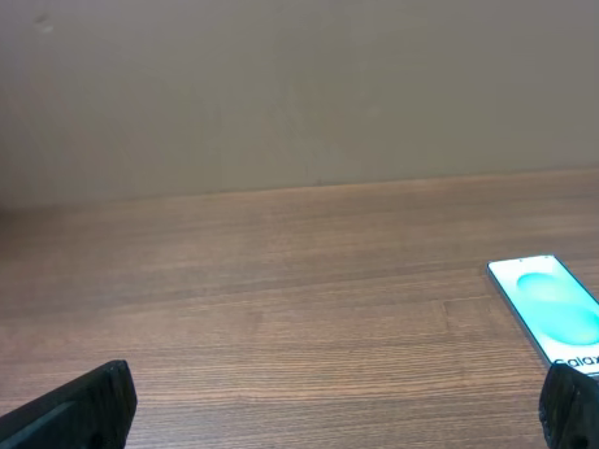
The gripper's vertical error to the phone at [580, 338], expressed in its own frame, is 0.14m down.
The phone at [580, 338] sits 0.29m from the gripper's fingertips.
